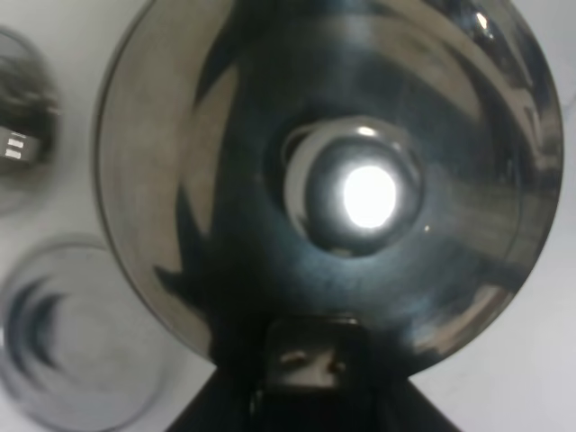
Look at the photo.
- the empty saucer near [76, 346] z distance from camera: 279 millimetres
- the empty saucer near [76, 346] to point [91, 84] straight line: 130 millimetres
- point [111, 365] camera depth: 275 millimetres
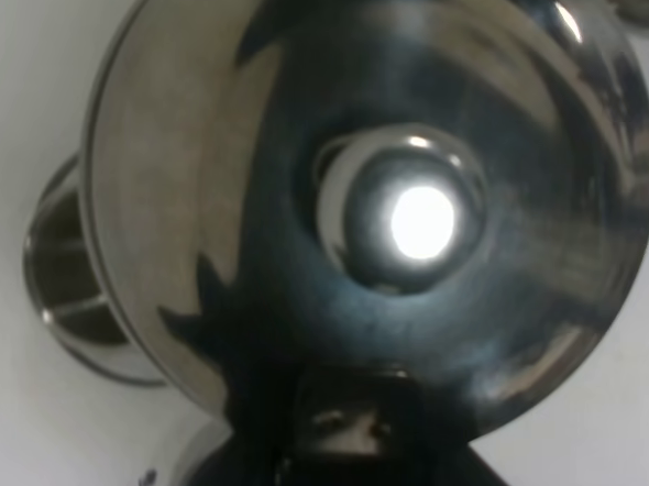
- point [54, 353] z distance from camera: 288 millimetres
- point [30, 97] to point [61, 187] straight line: 43 millimetres
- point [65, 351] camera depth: 287 millimetres
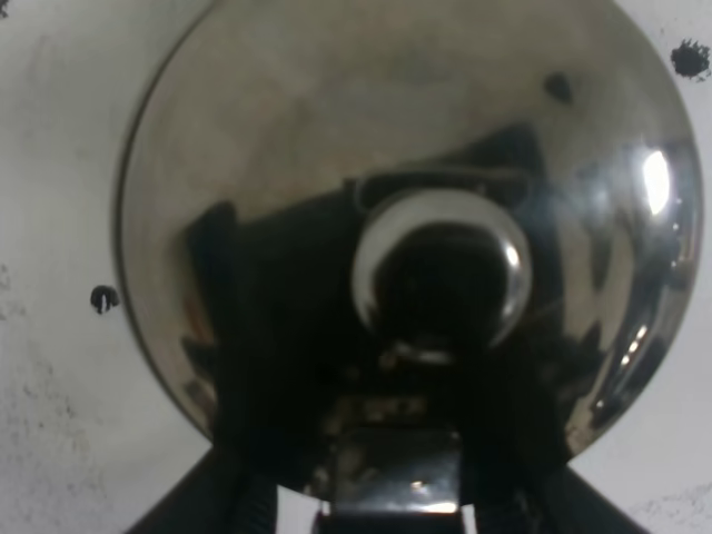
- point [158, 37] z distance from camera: 169 millimetres
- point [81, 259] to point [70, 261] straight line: 3 millimetres
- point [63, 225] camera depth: 178 millimetres
